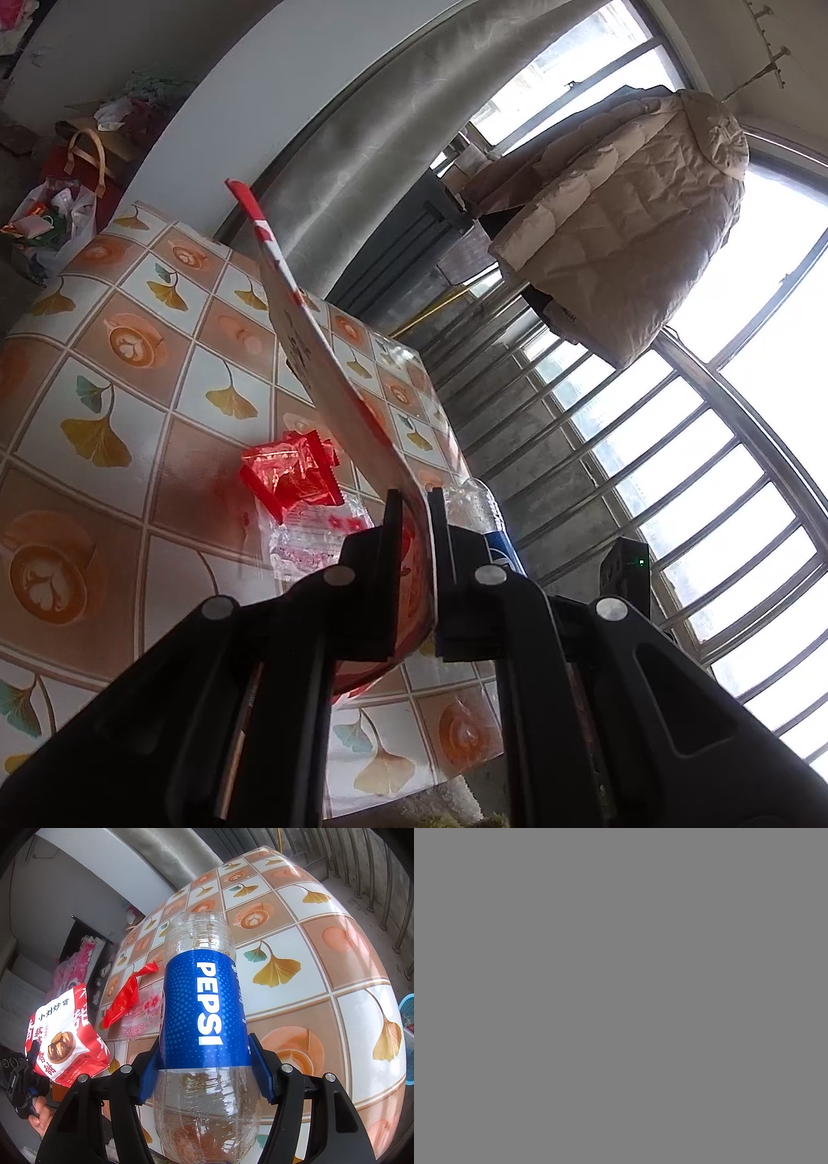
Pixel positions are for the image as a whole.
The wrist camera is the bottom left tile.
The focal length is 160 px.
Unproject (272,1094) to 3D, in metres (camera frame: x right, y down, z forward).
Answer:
(0.032, 0.046, 0.062)

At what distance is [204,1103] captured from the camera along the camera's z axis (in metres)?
0.067

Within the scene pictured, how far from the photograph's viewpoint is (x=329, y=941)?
122 mm

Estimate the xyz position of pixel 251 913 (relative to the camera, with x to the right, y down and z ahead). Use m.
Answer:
(0.069, -0.128, 0.208)

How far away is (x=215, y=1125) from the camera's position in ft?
0.199

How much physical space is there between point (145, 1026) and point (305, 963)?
0.230 metres

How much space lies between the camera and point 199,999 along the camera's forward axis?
0.296ft

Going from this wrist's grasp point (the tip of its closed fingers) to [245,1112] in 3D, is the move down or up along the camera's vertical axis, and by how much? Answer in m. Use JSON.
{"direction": "down", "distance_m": 0.024}

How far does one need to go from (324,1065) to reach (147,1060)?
0.127 meters

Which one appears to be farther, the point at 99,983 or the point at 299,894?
the point at 99,983

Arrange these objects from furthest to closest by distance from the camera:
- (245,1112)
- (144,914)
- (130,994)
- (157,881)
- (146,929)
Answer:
(144,914), (157,881), (146,929), (130,994), (245,1112)

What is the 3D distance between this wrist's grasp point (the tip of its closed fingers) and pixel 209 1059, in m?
0.053

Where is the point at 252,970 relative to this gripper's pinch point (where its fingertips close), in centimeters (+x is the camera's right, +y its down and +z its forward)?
(5.1, -6.7, 4.0)

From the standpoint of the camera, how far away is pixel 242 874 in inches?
11.00

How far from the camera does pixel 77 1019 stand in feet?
0.585

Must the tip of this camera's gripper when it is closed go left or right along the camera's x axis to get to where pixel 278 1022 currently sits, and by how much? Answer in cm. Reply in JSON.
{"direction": "right", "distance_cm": 6.4}

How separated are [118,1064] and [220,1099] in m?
0.246

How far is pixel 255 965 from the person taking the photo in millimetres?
170

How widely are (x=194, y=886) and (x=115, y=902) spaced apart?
1683mm

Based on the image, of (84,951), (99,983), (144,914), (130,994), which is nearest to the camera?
(130,994)

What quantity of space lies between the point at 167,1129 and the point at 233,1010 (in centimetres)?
8.1

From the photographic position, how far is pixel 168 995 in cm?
10.0

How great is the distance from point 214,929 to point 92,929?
2.534 m

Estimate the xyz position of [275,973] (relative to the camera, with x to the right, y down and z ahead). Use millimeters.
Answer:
(72, -25, 151)

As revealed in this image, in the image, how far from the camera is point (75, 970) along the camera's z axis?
165.1 centimetres

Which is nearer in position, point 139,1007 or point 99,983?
point 139,1007
